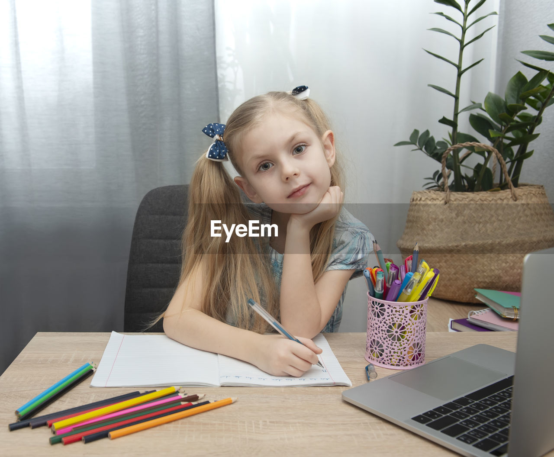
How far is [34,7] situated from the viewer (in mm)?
1532

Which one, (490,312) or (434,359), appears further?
(490,312)

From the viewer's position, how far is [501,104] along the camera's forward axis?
1.27m

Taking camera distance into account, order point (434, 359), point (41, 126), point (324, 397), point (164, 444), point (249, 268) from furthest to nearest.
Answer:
point (41, 126), point (249, 268), point (434, 359), point (324, 397), point (164, 444)

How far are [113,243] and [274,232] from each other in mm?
803

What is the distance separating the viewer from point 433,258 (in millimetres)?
1320

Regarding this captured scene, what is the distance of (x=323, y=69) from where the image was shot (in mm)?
1694

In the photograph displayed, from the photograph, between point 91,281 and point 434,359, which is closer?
point 434,359

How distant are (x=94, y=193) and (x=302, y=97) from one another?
95 cm

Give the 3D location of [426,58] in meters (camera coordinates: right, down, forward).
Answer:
(0.54, -0.61, 1.72)

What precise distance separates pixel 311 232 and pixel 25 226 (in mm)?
1117

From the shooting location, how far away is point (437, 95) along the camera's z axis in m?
1.75

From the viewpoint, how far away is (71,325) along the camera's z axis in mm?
1700

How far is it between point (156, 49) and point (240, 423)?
137cm

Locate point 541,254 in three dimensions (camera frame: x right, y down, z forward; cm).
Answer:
(22, 2, 40)

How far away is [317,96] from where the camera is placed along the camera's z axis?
5.58 feet

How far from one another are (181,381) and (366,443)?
0.85ft

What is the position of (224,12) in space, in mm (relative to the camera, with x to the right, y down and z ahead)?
(-179, -734, 1622)

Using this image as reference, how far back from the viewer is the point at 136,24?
1.57m

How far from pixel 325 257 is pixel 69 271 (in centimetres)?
110

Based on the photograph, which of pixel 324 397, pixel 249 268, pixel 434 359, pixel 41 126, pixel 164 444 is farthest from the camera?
pixel 41 126

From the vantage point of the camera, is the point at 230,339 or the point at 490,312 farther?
the point at 490,312

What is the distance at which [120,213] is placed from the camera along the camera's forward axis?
5.43 feet
